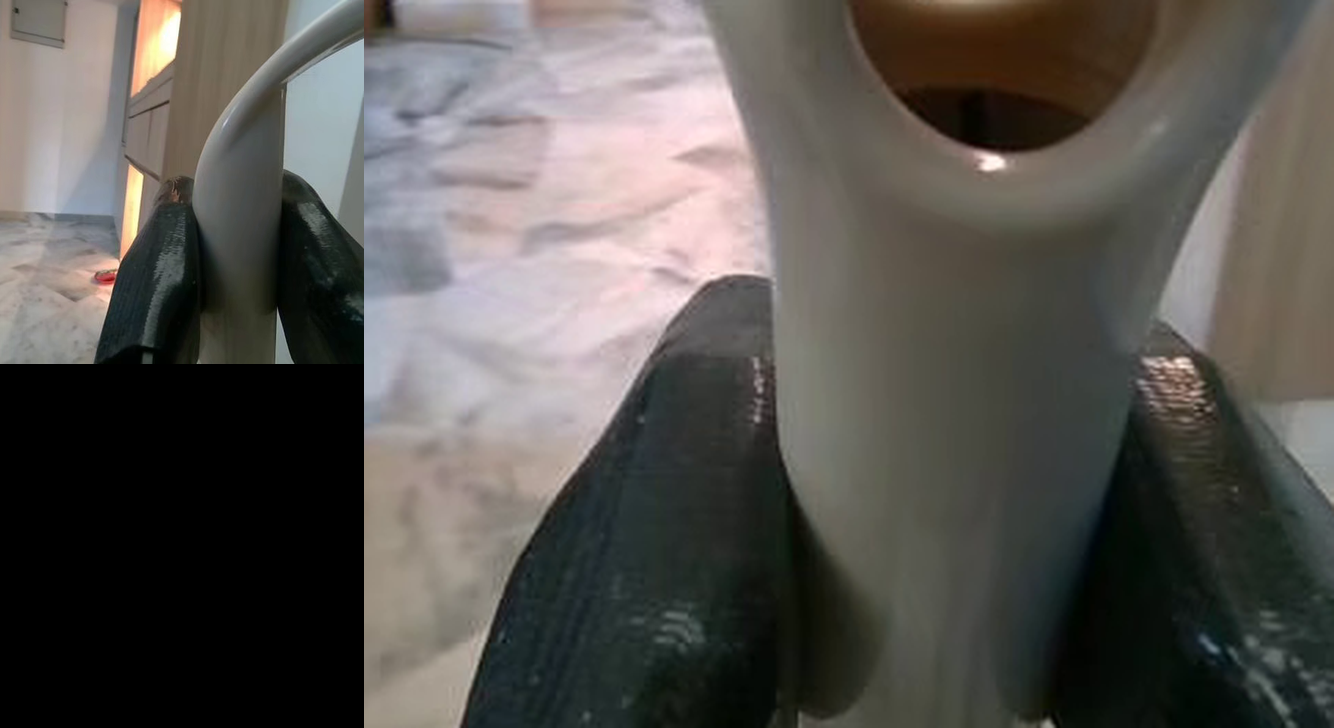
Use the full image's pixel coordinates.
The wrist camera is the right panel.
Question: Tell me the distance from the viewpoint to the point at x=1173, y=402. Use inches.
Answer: It's roughly 2.9 in from the lens.

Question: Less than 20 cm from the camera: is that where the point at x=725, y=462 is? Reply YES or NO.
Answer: YES

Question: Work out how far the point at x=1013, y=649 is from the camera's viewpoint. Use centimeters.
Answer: Around 7.4 cm.

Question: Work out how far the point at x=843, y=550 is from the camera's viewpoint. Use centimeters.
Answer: I'd say 6.9 cm.

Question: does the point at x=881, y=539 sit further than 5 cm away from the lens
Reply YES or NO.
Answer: YES

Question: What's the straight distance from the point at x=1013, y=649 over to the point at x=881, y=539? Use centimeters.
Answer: Best guess: 1.3 cm.

